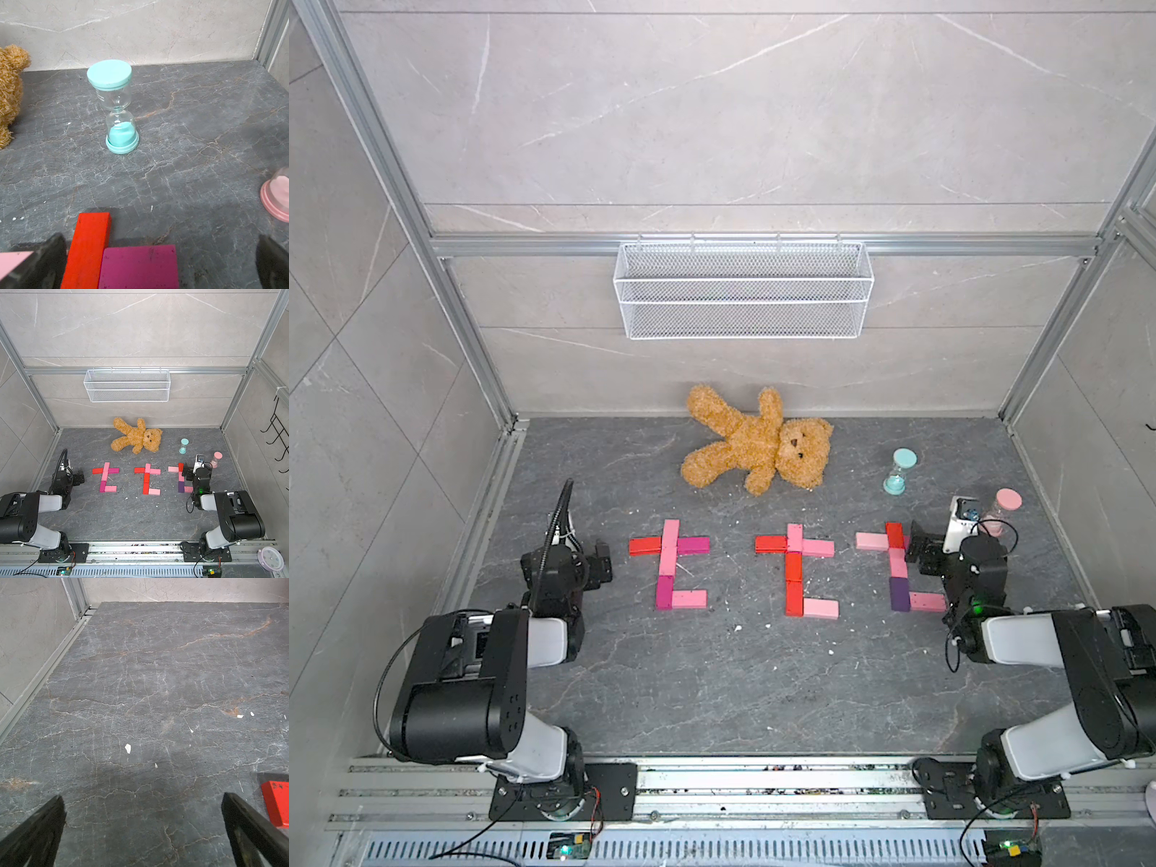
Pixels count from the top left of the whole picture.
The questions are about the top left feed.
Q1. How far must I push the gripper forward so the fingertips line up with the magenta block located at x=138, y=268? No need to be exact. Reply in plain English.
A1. Counting only the direction the gripper points, the magenta block located at x=138, y=268 is ahead of the jaw tips by 3 centimetres.

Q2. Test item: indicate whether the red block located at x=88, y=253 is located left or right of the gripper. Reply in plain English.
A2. Relative to the gripper, the red block located at x=88, y=253 is on the left.

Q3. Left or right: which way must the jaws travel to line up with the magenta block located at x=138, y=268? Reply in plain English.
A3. With the gripper as reference, the magenta block located at x=138, y=268 sits to the left.

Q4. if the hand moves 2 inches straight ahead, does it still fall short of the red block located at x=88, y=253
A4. No.

